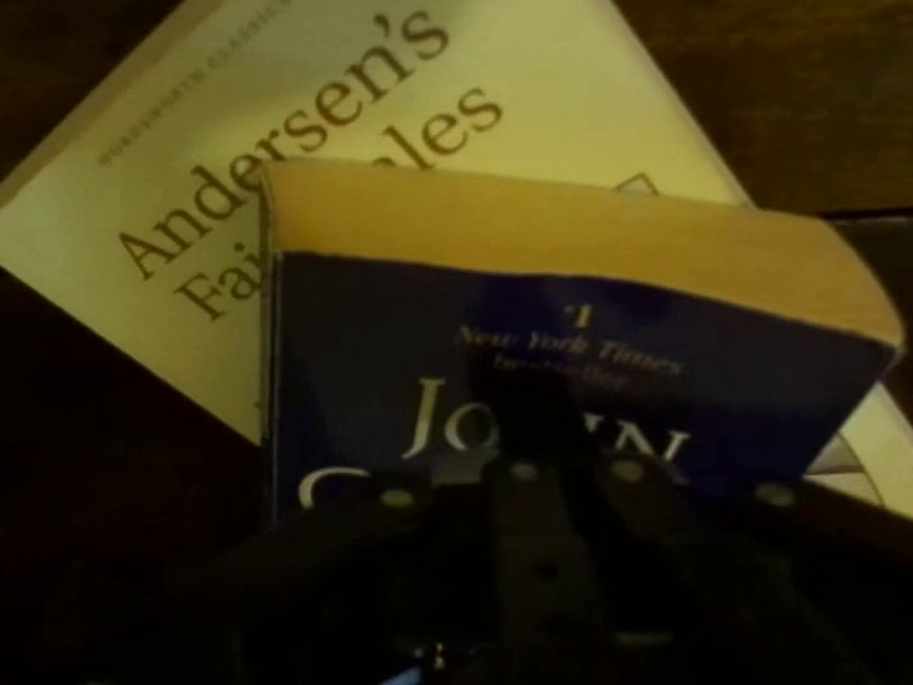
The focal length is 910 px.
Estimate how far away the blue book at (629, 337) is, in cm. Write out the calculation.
Physical size ≈ 10.3 cm
Opposite edges: (267, 337), (902, 337)
Apparent size = 902 − 267 = 635 px
Depth = focal length × physical size ÷ apparent size = 910 × 10.3 ÷ 635 = 14.8 cm
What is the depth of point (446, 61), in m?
0.158
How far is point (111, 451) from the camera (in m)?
0.274
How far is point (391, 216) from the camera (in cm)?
15.4
